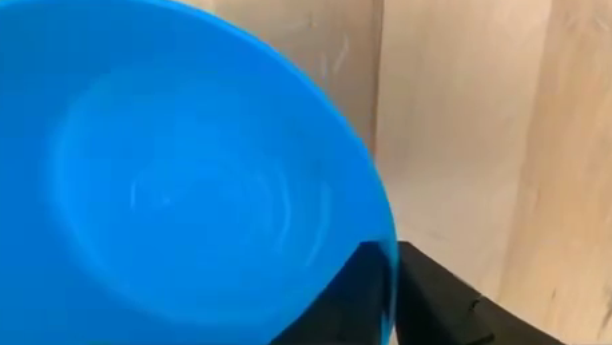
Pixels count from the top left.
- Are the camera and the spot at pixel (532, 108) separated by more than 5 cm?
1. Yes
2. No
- 1
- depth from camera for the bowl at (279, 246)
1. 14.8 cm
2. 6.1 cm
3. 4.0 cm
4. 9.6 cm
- 1
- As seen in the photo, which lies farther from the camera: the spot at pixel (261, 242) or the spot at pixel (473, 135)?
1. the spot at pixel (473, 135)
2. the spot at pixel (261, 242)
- 2
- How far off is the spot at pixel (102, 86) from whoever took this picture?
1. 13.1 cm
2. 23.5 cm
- 1
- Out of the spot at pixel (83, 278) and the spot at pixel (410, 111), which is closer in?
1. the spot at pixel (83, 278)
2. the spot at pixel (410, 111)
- 2
